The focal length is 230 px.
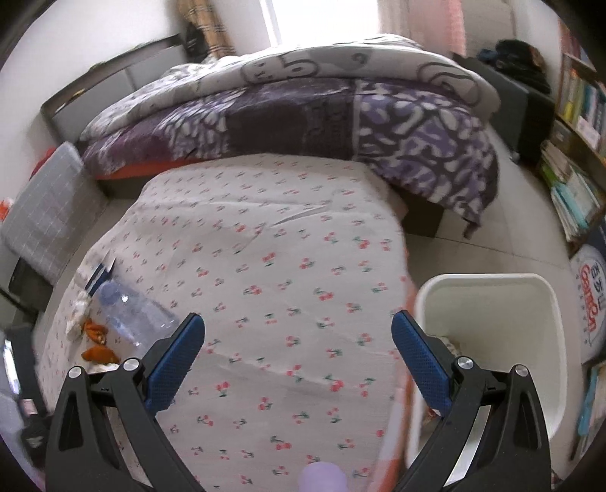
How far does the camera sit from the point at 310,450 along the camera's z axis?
0.472ft

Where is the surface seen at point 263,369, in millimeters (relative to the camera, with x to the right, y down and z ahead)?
(-32, 110, 196)

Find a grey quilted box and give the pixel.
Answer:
[41,211]

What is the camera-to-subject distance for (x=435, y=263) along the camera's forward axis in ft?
1.66

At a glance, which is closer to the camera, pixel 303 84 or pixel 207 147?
pixel 303 84

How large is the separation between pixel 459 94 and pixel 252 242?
500 mm

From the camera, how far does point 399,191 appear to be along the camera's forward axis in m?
0.43

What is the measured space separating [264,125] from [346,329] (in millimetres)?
390

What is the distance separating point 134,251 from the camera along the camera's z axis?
0.33 metres

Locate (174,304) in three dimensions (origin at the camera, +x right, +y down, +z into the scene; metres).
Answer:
(-0.152, 0.066, 0.254)

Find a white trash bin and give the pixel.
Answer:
[488,347]

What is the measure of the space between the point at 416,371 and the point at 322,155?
397 millimetres

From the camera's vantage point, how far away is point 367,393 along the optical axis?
164 millimetres

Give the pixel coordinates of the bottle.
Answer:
(132, 314)

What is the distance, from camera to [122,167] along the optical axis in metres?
0.71

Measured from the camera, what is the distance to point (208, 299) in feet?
0.82

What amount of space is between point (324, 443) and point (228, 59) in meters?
2.00

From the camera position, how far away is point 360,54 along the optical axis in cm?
35.1

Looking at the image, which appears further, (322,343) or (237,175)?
(237,175)

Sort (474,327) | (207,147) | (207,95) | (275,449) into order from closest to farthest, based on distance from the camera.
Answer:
(275,449)
(474,327)
(207,147)
(207,95)
